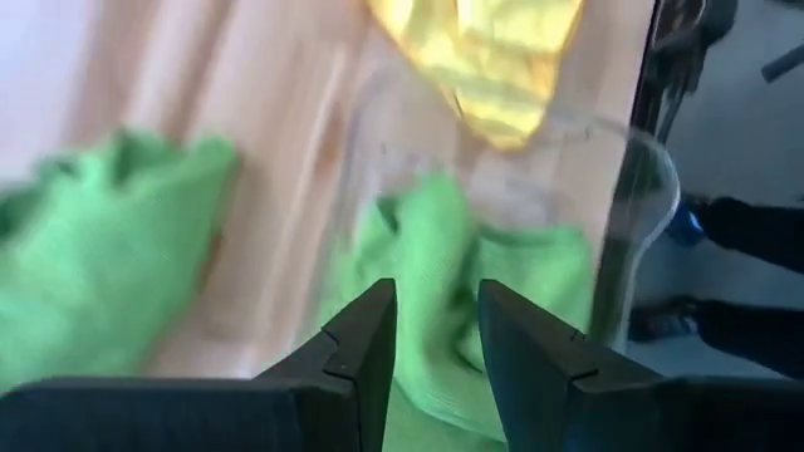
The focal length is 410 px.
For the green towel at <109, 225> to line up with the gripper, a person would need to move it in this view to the right.
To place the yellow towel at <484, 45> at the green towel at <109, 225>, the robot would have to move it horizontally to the left in the image.
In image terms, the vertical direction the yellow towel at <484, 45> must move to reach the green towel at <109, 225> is down.
